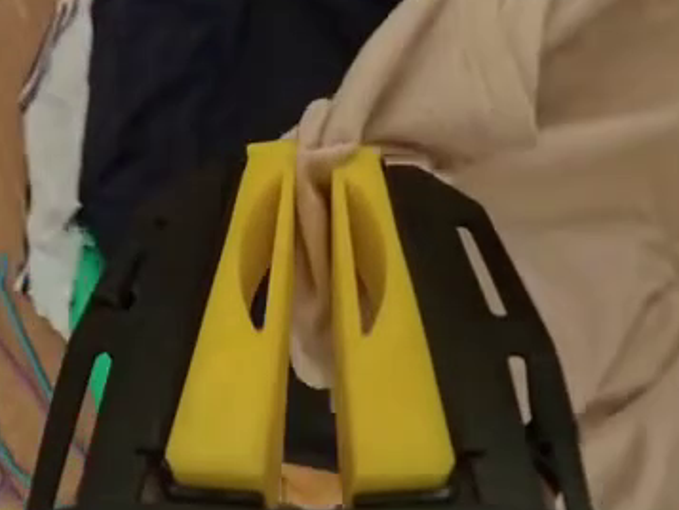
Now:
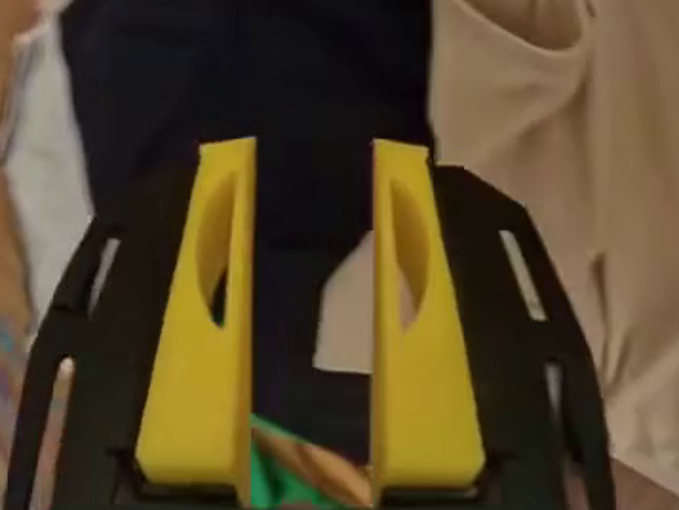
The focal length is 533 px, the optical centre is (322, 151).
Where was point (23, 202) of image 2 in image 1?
[31, 147]
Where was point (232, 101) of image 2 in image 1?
[230, 77]
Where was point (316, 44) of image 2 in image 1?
[312, 32]
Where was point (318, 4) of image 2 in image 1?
out of view
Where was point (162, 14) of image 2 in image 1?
out of view
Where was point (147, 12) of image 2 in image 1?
out of view
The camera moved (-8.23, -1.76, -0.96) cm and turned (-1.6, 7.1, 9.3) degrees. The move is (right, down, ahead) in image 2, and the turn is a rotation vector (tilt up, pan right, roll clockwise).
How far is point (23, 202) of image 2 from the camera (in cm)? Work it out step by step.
In image 1: (31, 147)
Lens distortion: too large to triangulate
Depth by eye ≈ 56.9 cm
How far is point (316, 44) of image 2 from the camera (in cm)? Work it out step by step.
In image 1: (312, 32)
Lens distortion: small
With the camera's turn undone = (312, 32) rotated by (1.6, -7.1, -9.3) degrees = (225, 23)
Disparity in x = 225 − 316 = -91 px
Pixels from centre = 225 − 322 = -97 px
Depth = (focal length × move right − pixels from centre × move ahead) / disparity = (533 × (-8.23) − (-97) × (-0.96)) / (-91) = (-4386.59 − 93.12) / (-91) = -4479.71 / (-91) = 49.2 cm
